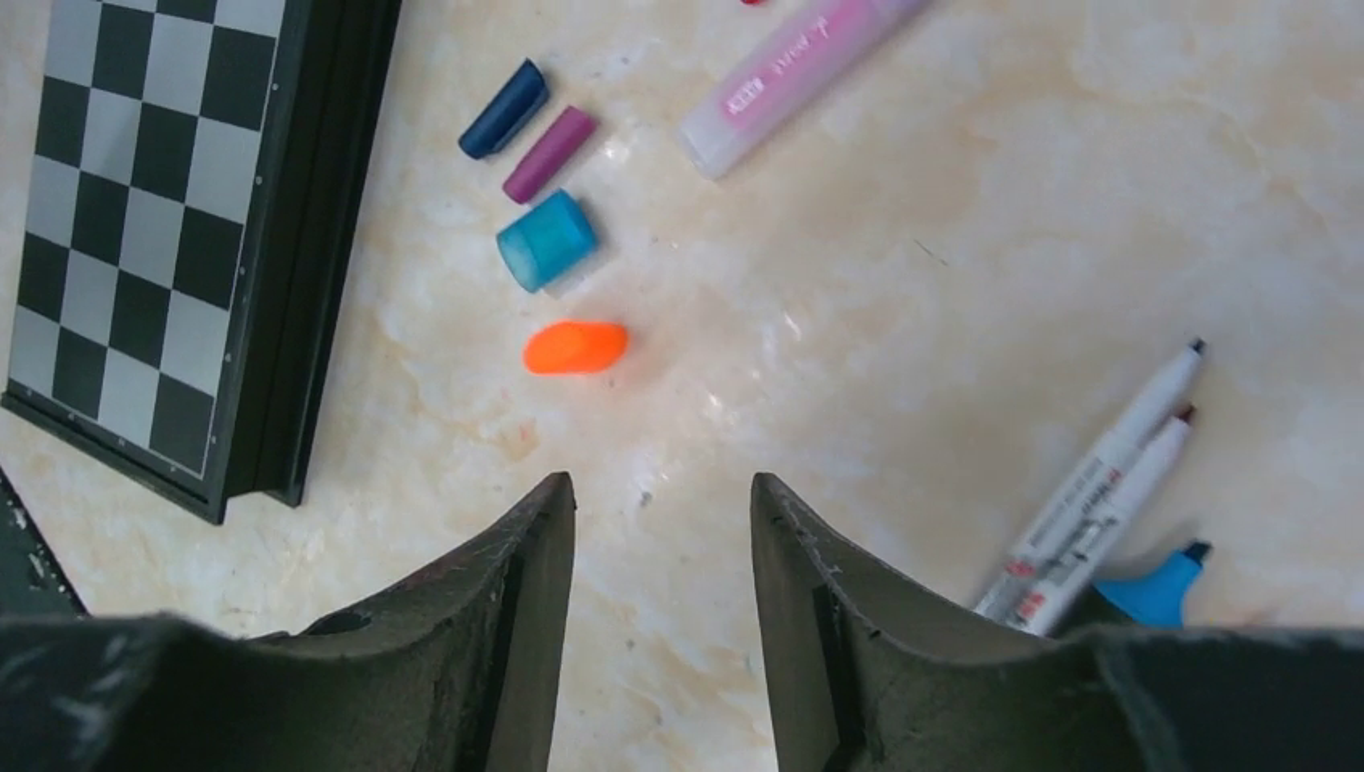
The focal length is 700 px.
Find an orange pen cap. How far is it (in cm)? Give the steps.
Location: (575, 346)
Endpoints: (525, 347), (624, 347)
Apparent size = 624 − 525 = 99 px
Actual size ≈ 3.5 cm
Distance from the camera = focal length × actual size ÷ apparent size = 700 × 3.5 ÷ 99 = 24.7 cm
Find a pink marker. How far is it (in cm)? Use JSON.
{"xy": [835, 31], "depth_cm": 21.3}
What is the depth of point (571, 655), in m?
0.27
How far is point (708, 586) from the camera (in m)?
0.25
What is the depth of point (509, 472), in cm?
27.7
